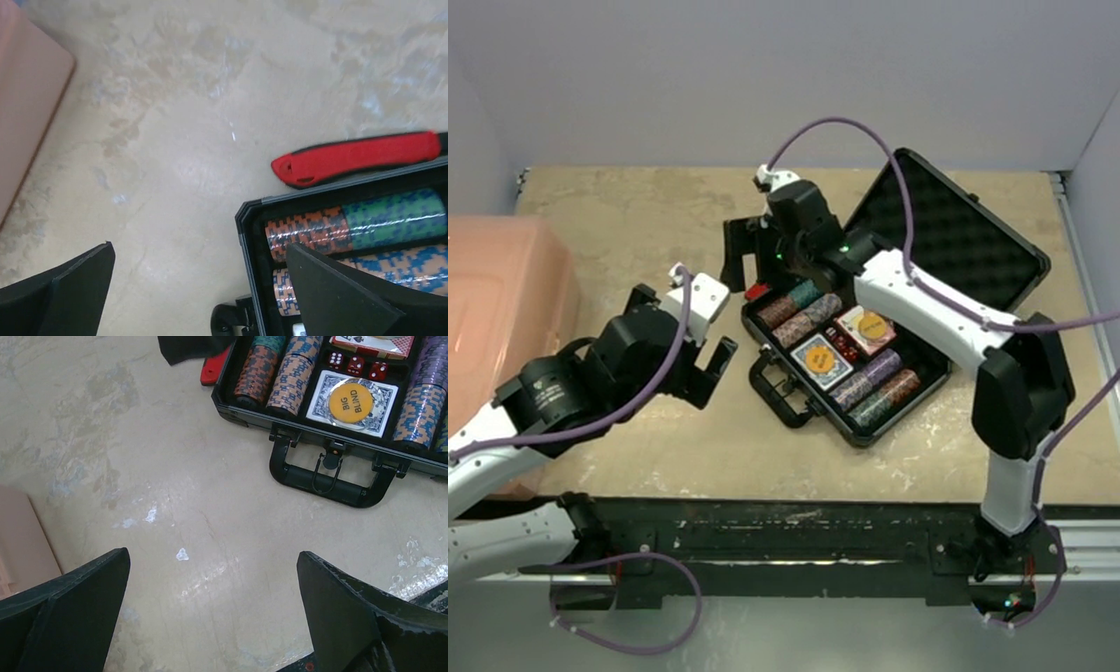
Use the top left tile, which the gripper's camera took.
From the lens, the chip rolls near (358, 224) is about twenty-five centimetres away.
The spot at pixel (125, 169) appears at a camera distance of thirty-seven centimetres.
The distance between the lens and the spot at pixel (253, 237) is twenty-eight centimetres.
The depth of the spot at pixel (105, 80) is forty centimetres.
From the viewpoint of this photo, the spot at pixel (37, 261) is thirty-nine centimetres away.
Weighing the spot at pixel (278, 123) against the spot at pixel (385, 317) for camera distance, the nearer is the spot at pixel (385, 317).
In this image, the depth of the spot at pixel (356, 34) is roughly thirty-two centimetres.
